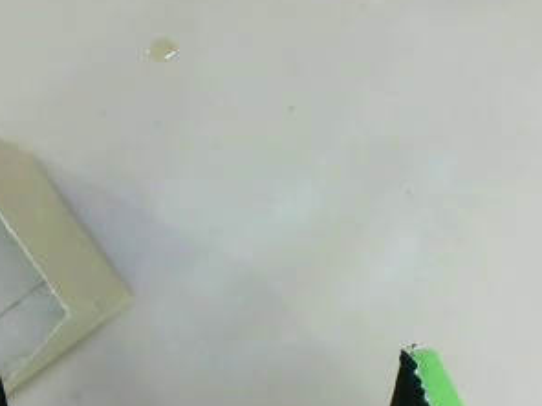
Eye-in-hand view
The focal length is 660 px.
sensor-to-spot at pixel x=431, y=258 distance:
27.1 centimetres.
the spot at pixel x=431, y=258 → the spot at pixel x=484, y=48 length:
9.6 centimetres.
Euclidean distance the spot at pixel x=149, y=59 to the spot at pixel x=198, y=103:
3.1 centimetres.
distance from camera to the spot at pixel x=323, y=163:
27.7 centimetres.
